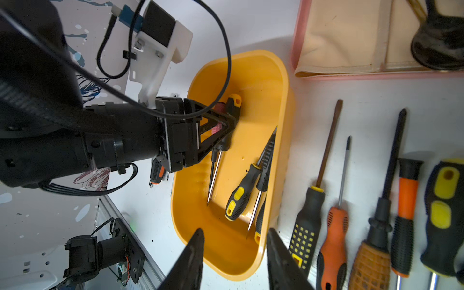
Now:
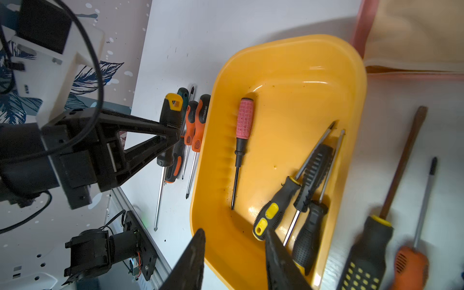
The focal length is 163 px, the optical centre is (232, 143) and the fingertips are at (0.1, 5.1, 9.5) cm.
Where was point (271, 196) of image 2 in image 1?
[239, 182]
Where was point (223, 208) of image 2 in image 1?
[202, 200]
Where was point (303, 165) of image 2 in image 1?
[262, 153]
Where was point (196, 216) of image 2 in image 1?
[176, 208]
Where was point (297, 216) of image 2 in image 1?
[259, 195]
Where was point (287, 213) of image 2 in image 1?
[252, 195]
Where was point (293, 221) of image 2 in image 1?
[257, 200]
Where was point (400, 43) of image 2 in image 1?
[320, 54]
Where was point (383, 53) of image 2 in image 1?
[309, 62]
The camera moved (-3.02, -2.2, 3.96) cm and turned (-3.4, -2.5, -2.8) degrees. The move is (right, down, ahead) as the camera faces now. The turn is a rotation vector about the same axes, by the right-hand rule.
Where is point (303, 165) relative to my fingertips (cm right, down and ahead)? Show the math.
Same point in image 1: (262, 153)
Lens distortion: small
With the camera's turn undone = (262, 153) rotated by (3.4, 2.5, 2.8) degrees = (269, 145)
Parallax in x = 269 - 303 = -34 px
Pixels from centre = 269 - 232 = 37 px
Depth = (focal length × move right - pixels from centre × move ahead) / parallax = (163 × (-3.02) - 37 × 3.96) / (-34) = (-492.26 - 146.52) / (-34) = -638.78 / (-34) = 18.8 cm
Right of the camera = (x - centre x) × depth / focal length = (303 - 232) × 18.8 / 163 = 8.2 cm
Down from the camera = (y - centre y) × depth / focal length = (165 - 143) × 18.8 / 163 = 2.5 cm
From the fingertips = (right, down, depth) - fingertips = (8.2, 2.5, 18.8) - (0.1, 5.1, 9.5) = (8.1, -2.6, 9.3) cm
If I closed now, would that point be between the fingertips? no
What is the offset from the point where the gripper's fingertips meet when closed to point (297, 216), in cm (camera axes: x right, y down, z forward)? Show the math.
Same point in image 1: (259, 195)
Lens distortion: small
With the camera's turn undone = (259, 195) rotated by (3.4, 2.5, 2.8) degrees = (264, 186)
Parallax in x = 264 - 297 = -33 px
Pixels from centre = 264 - 232 = 32 px
Depth = (focal length × move right - pixels from centre × move ahead) / parallax = (163 × (-3.02) - 32 × 3.96) / (-33) = (-492.26 - 126.72) / (-33) = -618.98 / (-33) = 18.8 cm
Right of the camera ≈ 7.5 cm
Down from the camera ≈ 7.8 cm
From the fingertips = (right, down, depth) - fingertips = (7.5, 7.8, 18.8) - (0.1, 5.1, 9.5) = (7.4, 2.7, 9.3) cm
If I closed now, would that point be between the fingertips? no
